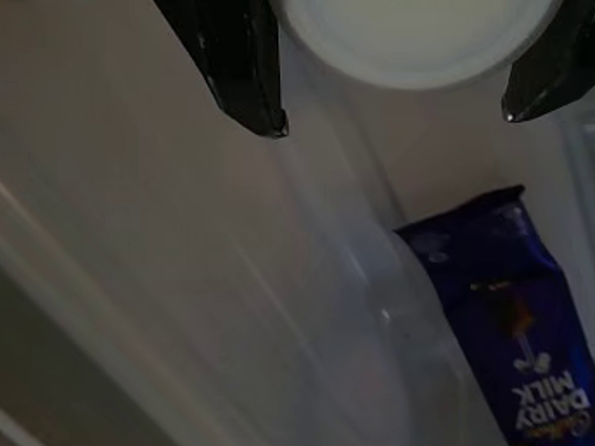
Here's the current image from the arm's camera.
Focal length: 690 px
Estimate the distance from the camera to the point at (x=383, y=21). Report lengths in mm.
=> about 80 mm
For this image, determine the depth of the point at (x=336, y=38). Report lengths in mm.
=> about 81 mm
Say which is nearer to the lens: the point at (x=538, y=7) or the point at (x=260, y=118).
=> the point at (x=538, y=7)
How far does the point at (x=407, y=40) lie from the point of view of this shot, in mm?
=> about 81 mm
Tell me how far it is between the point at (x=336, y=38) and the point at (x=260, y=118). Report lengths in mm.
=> about 20 mm
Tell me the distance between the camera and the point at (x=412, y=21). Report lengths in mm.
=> about 80 mm
